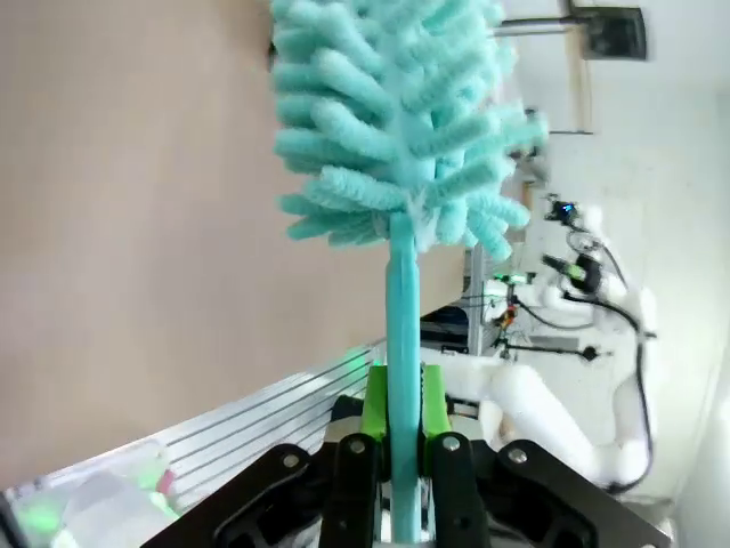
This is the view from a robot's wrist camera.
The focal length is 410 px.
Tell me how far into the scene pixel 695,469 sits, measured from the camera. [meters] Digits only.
2.72

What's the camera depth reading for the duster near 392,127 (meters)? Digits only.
0.12

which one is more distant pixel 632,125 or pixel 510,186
pixel 632,125

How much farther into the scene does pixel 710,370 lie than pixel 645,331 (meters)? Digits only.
1.87

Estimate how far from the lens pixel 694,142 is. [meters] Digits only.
2.56

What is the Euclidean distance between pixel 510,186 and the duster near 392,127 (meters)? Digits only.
2.10

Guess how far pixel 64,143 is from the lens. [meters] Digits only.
0.25

